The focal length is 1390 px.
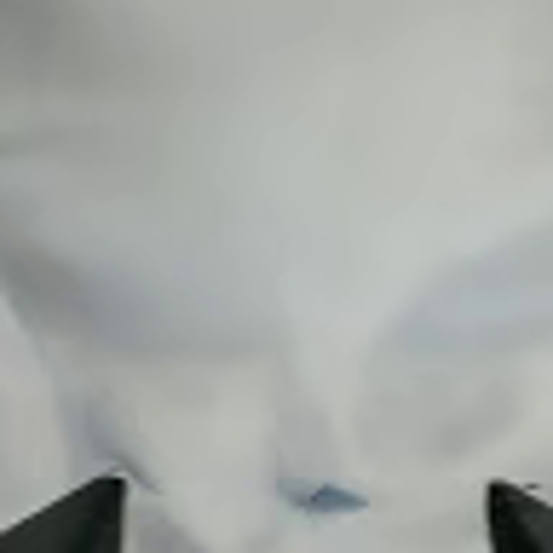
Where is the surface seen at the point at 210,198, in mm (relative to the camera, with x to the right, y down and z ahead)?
(-10, -11, 202)

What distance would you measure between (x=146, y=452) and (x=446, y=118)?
6.9 centimetres

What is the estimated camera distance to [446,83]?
0.208m

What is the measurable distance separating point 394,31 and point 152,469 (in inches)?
3.05

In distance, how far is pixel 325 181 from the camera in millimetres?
207

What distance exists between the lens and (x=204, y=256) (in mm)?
205

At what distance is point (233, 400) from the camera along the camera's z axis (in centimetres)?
21.8

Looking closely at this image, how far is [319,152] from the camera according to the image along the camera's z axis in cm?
20.5

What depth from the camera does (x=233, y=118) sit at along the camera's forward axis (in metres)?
0.197

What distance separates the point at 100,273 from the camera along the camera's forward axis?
0.657 ft

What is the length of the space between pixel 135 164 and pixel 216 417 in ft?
0.151

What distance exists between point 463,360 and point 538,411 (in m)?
0.021

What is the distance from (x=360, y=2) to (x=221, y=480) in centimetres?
7.9

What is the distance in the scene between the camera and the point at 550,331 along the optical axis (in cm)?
23.6

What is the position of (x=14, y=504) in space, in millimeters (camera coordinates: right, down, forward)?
(-40, 35, 213)

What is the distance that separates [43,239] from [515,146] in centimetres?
7.5

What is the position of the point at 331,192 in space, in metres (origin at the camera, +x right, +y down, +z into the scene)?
(0.008, -0.013, 0.208)

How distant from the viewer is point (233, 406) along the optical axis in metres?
0.219
